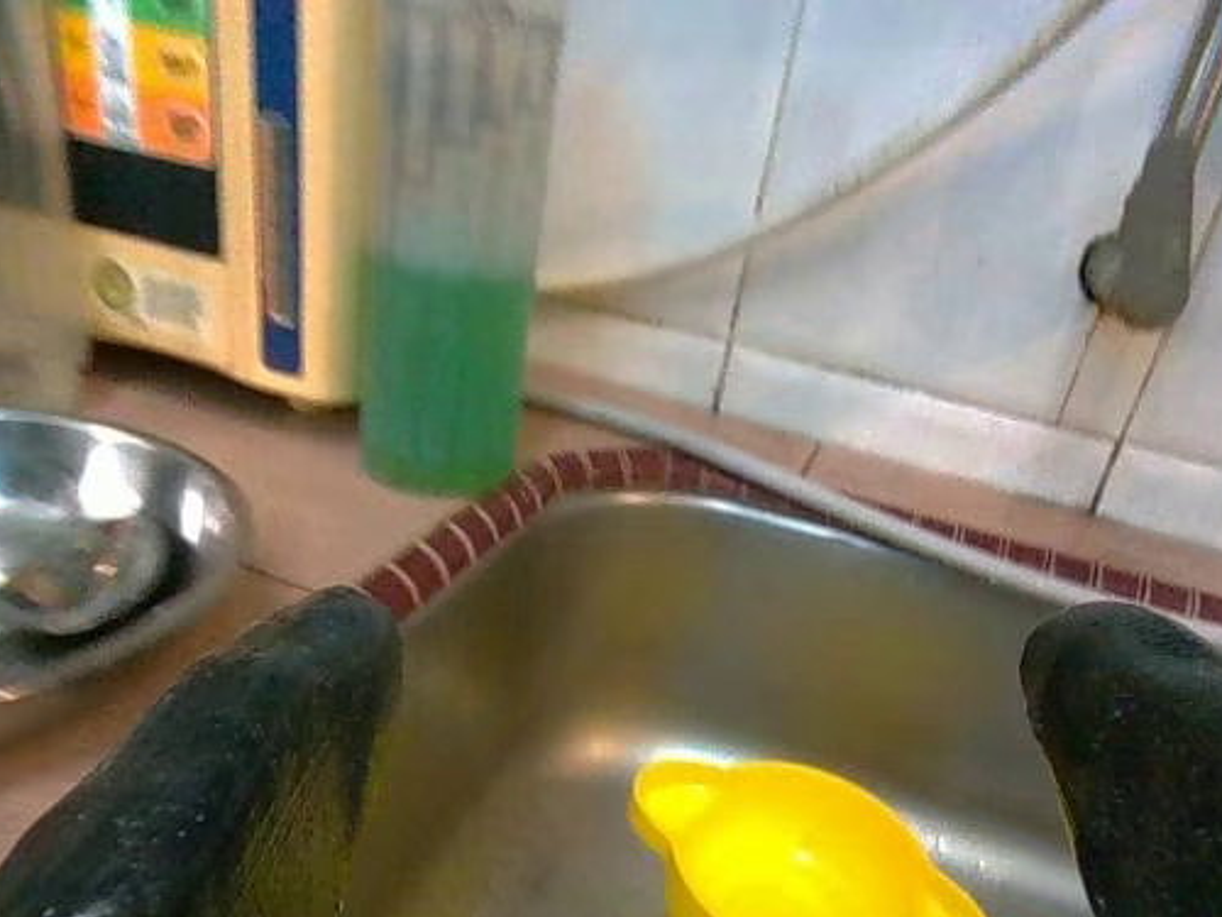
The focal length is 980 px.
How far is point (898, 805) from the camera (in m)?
0.439
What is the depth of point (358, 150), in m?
0.321
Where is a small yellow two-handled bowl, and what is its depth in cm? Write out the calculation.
Position in the image: (805, 893)
Edge pixels: (666, 888), (971, 895)
Apparent span = √((971 − 666)² + (895 − 888)²) = 305 px
True span ≈ 11.4 cm
Depth = focal length × true span / apparent span = 980 × 11.4 / 305 = 36.6 cm
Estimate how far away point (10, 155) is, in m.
0.323
